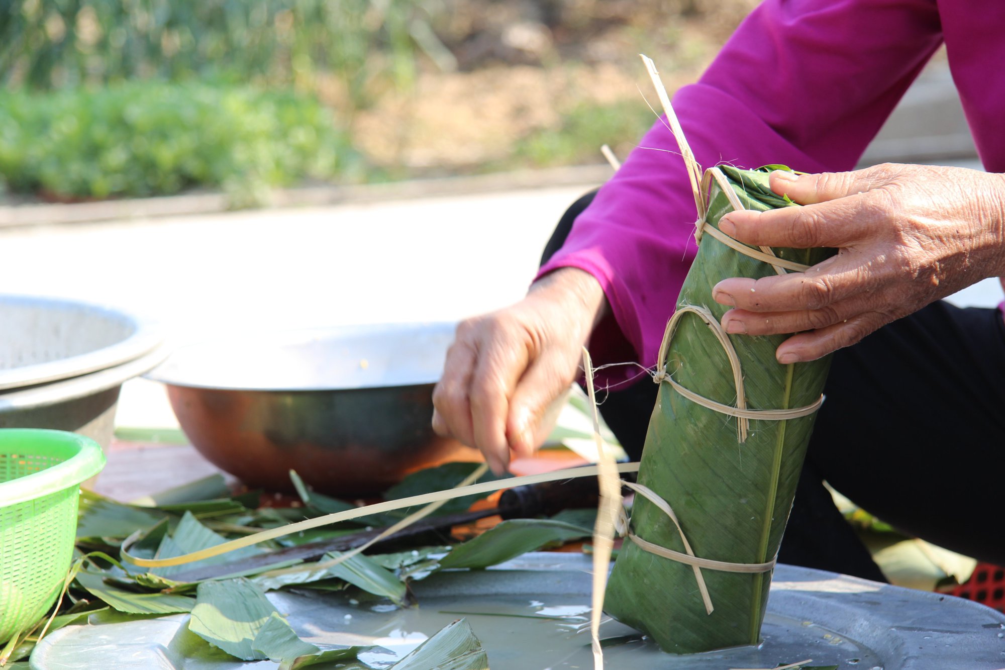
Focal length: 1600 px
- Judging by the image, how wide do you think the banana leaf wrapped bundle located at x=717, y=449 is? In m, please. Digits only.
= 0.084
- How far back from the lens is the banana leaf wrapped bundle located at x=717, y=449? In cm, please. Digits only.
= 83.7
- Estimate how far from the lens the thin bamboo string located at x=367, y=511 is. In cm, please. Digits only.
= 87.5
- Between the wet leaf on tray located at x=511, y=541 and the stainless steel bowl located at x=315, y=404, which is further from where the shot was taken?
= stainless steel bowl
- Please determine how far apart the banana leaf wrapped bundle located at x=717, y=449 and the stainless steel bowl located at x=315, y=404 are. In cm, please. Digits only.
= 39.7
